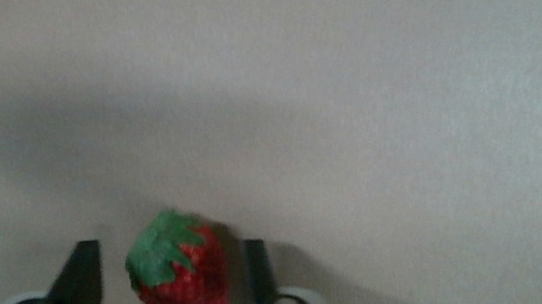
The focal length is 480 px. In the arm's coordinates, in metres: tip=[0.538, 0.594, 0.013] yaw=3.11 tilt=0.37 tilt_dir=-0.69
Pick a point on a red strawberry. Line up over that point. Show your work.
Red strawberry: pixel (179, 266)
Spot straight below the gripper: (170, 263)
Offset right in the image ≈ 0.008 m
Offset up in the image ≈ 0.003 m
Image right, in the arm's axes = (cos(yaw), sin(yaw)) = (cos(3.11), sin(3.11)) = (-1.000, 0.032)
Image up, in the arm's axes = (-sin(yaw), cos(yaw)) = (-0.032, -1.000)
Move = offset right * image right + offset up * image up = 0.008 * (-1.000, 0.032) + 0.003 * (-0.032, -1.000) = (-0.008, -0.003) m
New position = tip + move = (0.538, 0.594) + (-0.008, -0.003) = (0.530, 0.591) m
Length of the move = sqrt((-0.008)^2 + (-0.003)^2) = 0.009 m
Lined up already (within 0.02 m)? 0.009 < 0.02, so yes
